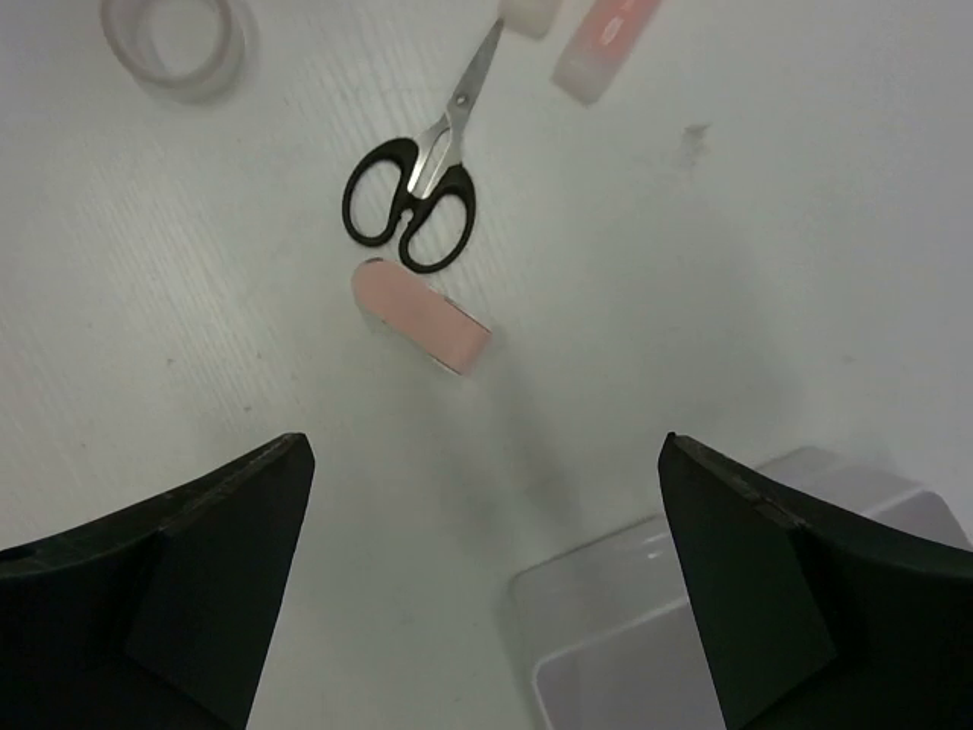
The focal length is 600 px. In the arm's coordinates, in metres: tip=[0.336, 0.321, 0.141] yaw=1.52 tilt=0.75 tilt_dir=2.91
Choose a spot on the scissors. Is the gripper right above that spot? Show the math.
Scissors: pixel (420, 190)
Where the gripper would land: (437, 372)
Offset right in the picture ≈ -0.006 m
Offset up in the picture ≈ 0.084 m
Picture right, in the arm's axes = (cos(yaw), sin(yaw)) = (cos(1.52), sin(1.52)) = (0.051, 0.999)
Picture up, in the arm's axes = (-sin(yaw), cos(yaw)) = (-0.999, 0.051)
Move = offset right × picture right + offset up × picture up = -0.006 × (0.051, 0.999) + 0.084 × (-0.999, 0.051) = (-0.084, -0.002) m
Target = tip + move = (0.336, 0.321) + (-0.084, -0.002) = (0.252, 0.319) m
Length of the move = √((-0.084)² + (-0.002)²) = 0.084 m
Lined up (within 0.02 m)? 0.084 ≥ 0.02, so no
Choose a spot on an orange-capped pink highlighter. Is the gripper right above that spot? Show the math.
Orange-capped pink highlighter: pixel (605, 37)
Where the gripper would land: (437, 372)
Offset right in the picture ≈ 0.079 m
Offset up in the picture ≈ 0.153 m
Picture right, in the arm's axes = (cos(yaw), sin(yaw)) = (cos(1.52), sin(1.52)) = (0.051, 0.999)
Picture up, in the arm's axes = (-sin(yaw), cos(yaw)) = (-0.999, 0.051)
Move = offset right × picture right + offset up × picture up = 0.079 × (0.051, 0.999) + 0.153 × (-0.999, 0.051) = (-0.149, 0.087) m
Target = tip + move = (0.336, 0.321) + (-0.149, 0.087) = (0.187, 0.408) m
Length of the move = √((-0.149)² + 0.087²) = 0.173 m
Lined up (within 0.02 m)? 0.173 ≥ 0.02, so no
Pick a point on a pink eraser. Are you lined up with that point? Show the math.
Pink eraser: pixel (389, 292)
Where the gripper would land: (437, 372)
Offset right in the picture ≈ -0.022 m
Offset up in the picture ≈ 0.038 m
Picture right, in the arm's axes = (cos(yaw), sin(yaw)) = (cos(1.52), sin(1.52)) = (0.051, 0.999)
Picture up, in the arm's axes = (-sin(yaw), cos(yaw)) = (-0.999, 0.051)
Move = offset right × picture right + offset up × picture up = -0.022 × (0.051, 0.999) + 0.038 × (-0.999, 0.051) = (-0.039, -0.020) m
Target = tip + move = (0.336, 0.321) + (-0.039, -0.020) = (0.297, 0.301) m
Length of the move = √((-0.039)² + (-0.020)²) = 0.044 m
Lined up (within 0.02 m)? 0.044 ≥ 0.02, so no
